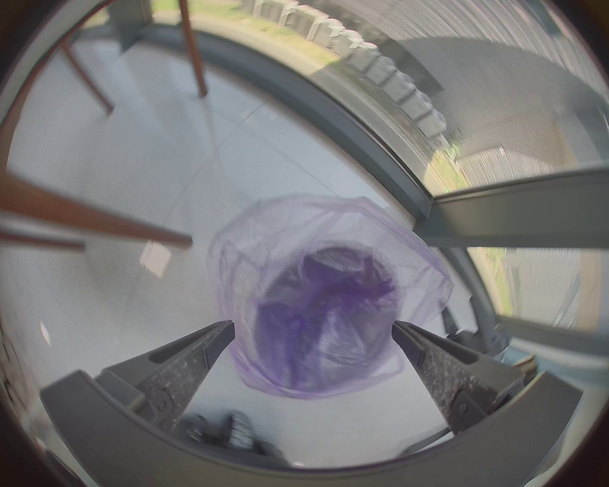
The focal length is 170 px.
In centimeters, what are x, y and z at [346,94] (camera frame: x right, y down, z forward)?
(11.6, -42.0, 37.3)

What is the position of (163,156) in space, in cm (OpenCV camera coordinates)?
(-35.1, -21.6, 31.6)

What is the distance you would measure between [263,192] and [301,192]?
3.83 inches

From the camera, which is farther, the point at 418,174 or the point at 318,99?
the point at 418,174

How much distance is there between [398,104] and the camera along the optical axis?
325mm

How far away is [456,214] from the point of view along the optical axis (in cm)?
38.2

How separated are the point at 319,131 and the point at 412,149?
286mm

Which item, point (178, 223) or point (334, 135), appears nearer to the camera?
point (178, 223)

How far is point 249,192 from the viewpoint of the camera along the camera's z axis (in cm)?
38.7

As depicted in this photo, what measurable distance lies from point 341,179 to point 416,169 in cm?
26.4

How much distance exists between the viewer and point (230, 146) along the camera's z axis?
0.367 metres

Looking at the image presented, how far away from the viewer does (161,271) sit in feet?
1.072

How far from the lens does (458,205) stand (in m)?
0.388

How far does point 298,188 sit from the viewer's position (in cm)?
42.4

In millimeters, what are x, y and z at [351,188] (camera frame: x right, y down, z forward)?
(136, -160, 470)

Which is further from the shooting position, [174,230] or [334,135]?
[334,135]

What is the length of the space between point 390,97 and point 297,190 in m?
0.355

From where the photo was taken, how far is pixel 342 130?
15.83 inches

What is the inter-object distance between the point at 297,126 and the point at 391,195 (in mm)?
367

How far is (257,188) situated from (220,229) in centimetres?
13.0

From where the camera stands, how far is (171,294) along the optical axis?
0.334 metres
